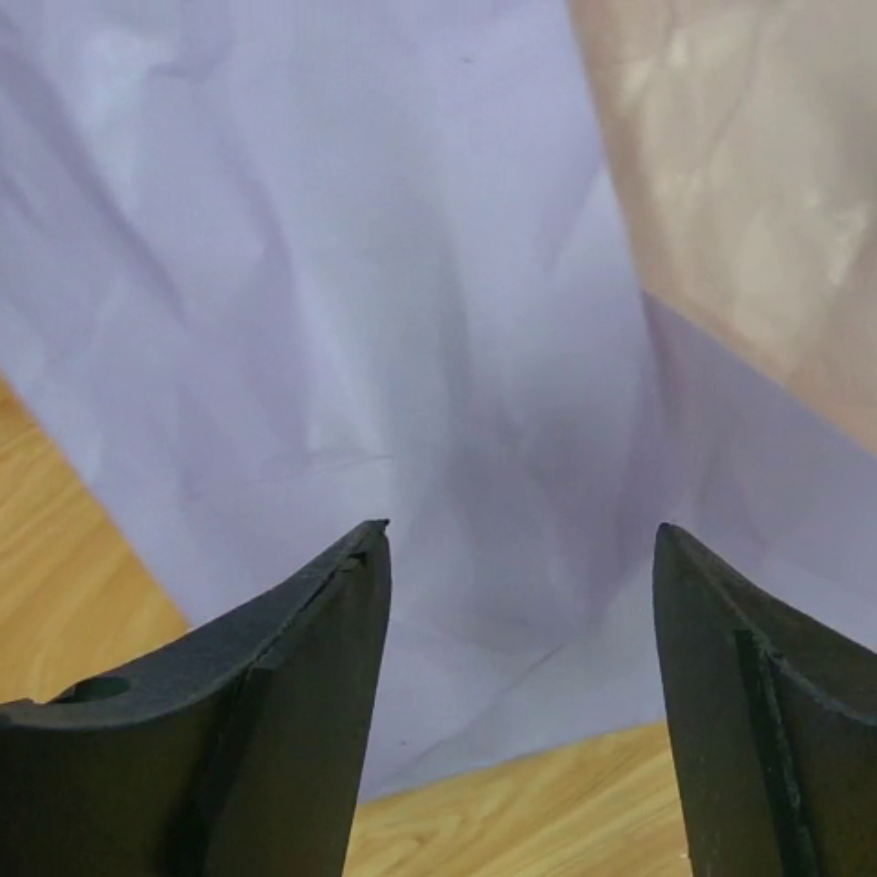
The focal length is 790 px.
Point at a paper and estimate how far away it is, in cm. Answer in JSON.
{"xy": [256, 205], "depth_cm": 18.6}
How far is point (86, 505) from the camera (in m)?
0.250
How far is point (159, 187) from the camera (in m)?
0.192
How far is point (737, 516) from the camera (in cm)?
20.7
